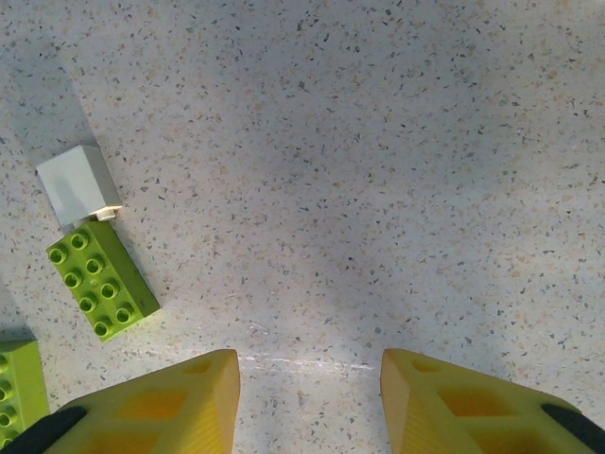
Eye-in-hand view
If the green lego located at (110,290) were slid straight up to the top edge of the photo, would it still be in the right half? no
If this photo were flipped upside down, would the green lego located at (110,290) appear below the white lego located at (77,179)? no
